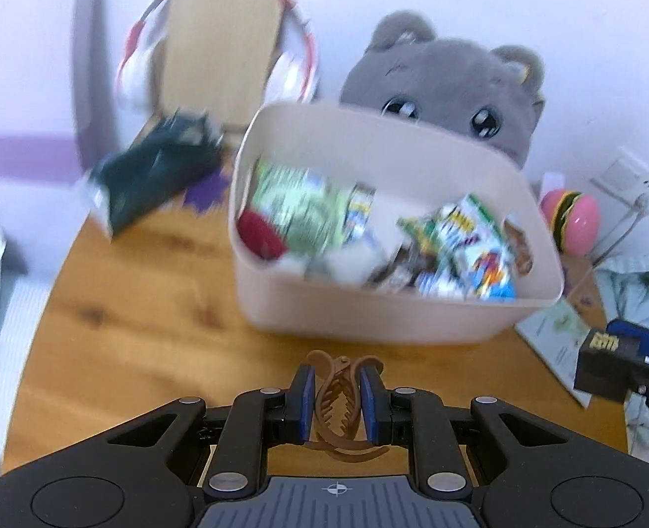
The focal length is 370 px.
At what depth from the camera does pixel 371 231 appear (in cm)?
41.7

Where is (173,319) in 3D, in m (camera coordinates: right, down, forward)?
(-0.141, 0.050, 0.324)

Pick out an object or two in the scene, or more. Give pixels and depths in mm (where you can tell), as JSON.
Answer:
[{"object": "beige bin", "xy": [389, 308], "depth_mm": 267}, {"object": "bench", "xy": [141, 308], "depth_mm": 321}, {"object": "hair clip", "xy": [342, 408]}]

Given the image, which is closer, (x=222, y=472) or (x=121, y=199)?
(x=222, y=472)

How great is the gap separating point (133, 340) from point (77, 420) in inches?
3.65

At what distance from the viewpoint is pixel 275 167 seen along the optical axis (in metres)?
0.394

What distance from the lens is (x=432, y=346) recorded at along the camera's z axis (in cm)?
37.1

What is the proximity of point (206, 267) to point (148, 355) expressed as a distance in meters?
0.107

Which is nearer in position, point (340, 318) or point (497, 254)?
point (340, 318)

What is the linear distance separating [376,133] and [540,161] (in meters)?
0.308

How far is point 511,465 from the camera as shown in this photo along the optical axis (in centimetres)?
5.9

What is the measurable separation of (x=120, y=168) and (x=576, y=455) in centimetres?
39.5

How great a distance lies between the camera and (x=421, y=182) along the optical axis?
42.5 cm

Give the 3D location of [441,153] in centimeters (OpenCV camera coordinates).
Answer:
(13.1, -12.6, 39.2)

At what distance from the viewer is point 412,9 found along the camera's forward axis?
35.0cm

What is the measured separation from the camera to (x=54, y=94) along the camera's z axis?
357 mm

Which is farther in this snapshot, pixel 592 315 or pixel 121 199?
pixel 592 315

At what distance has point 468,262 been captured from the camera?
13.11 inches
